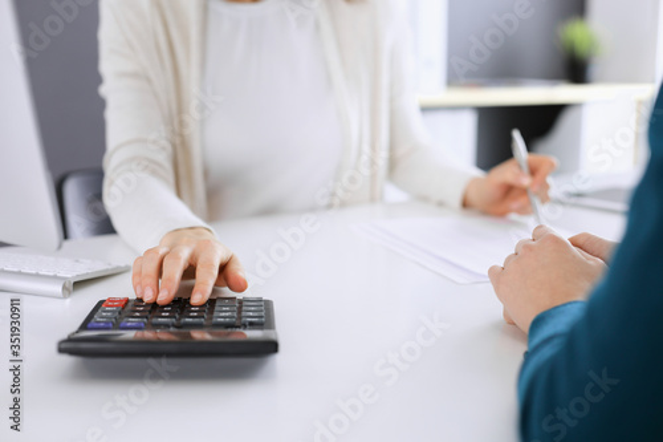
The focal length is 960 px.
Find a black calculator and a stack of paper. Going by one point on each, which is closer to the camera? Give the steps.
Black calculator: pixel (175, 329), depth ≈ 78.5 cm
Stack of paper: pixel (450, 243), depth ≈ 109.1 cm
Compare the depths: 78.5 < 109.1
Closer to the camera: black calculator
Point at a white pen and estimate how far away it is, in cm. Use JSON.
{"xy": [524, 166], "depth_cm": 120.4}
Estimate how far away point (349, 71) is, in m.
1.419
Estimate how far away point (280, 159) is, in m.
1.384
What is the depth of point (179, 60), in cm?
129.1
